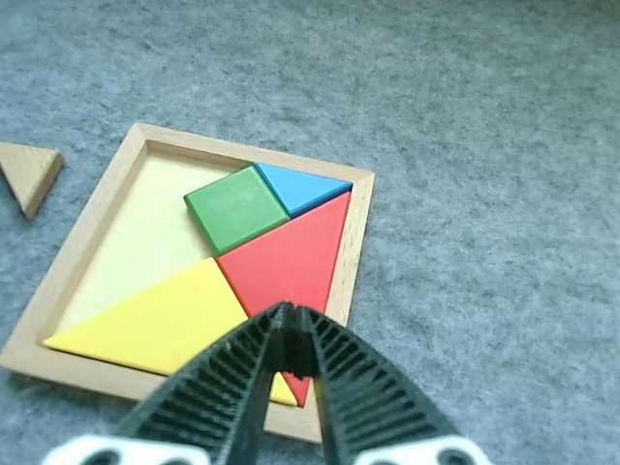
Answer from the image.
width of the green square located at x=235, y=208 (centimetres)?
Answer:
That'd be about 3.5 cm.
